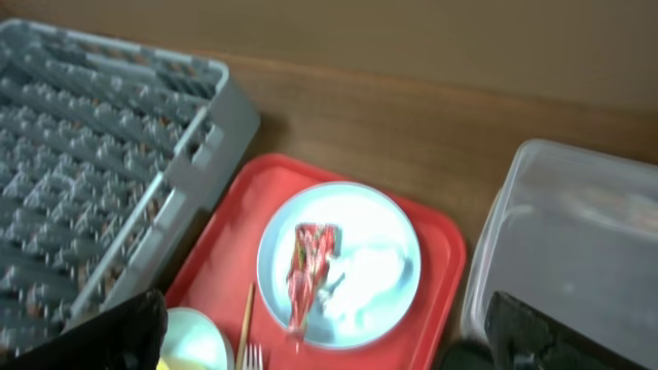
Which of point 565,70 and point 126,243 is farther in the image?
point 565,70

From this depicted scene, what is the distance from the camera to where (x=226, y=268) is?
410 millimetres

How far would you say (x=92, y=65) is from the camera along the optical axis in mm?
555

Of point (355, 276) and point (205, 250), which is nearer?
point (355, 276)

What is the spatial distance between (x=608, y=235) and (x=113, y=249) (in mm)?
515

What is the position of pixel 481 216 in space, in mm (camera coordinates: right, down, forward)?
(180, 37, 384)

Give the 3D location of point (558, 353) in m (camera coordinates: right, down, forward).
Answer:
(0.047, 0.034, 0.066)

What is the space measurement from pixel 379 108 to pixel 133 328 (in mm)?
439

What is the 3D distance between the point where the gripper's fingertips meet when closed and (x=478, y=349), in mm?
297

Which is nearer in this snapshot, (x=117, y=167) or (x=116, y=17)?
(x=117, y=167)

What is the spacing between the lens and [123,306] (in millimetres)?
78

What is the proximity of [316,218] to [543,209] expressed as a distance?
25.9cm

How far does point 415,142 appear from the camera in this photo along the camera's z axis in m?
0.442

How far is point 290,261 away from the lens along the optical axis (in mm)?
398

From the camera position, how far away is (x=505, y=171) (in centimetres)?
40.2

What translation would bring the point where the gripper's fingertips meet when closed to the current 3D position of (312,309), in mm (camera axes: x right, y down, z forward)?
(-15, 105, 275)

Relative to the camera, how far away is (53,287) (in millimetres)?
436

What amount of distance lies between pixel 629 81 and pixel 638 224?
0.164 m

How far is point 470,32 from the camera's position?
15.36 inches

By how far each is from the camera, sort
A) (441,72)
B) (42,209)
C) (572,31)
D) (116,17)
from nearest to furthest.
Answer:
(572,31), (441,72), (42,209), (116,17)

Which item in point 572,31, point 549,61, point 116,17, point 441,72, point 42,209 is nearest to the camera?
point 572,31

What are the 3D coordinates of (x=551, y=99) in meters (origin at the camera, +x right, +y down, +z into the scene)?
(0.295, -0.111, 0.432)

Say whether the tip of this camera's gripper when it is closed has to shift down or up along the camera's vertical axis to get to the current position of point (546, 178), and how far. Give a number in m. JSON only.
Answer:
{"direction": "up", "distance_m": 0.041}

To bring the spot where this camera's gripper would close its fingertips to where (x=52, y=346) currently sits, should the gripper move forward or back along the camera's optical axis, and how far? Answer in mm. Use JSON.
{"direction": "back", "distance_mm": 34}

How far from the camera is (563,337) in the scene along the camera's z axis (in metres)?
0.066

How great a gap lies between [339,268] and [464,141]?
228mm

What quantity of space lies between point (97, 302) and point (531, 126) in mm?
541
